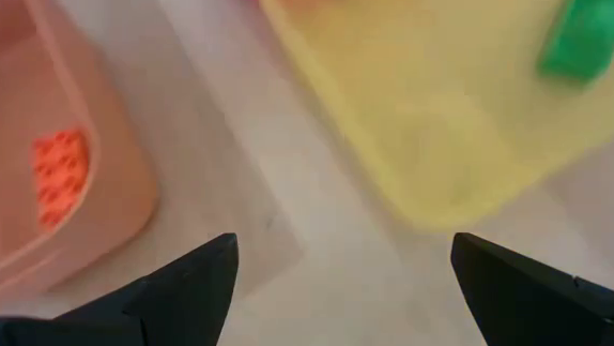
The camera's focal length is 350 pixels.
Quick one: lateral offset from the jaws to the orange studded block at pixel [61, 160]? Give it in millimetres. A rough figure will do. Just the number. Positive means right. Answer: -167
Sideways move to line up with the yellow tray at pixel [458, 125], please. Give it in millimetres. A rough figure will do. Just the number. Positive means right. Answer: 81
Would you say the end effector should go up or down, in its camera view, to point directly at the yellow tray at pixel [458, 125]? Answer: up
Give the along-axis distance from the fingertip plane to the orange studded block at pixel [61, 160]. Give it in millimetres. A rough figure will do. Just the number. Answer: 110
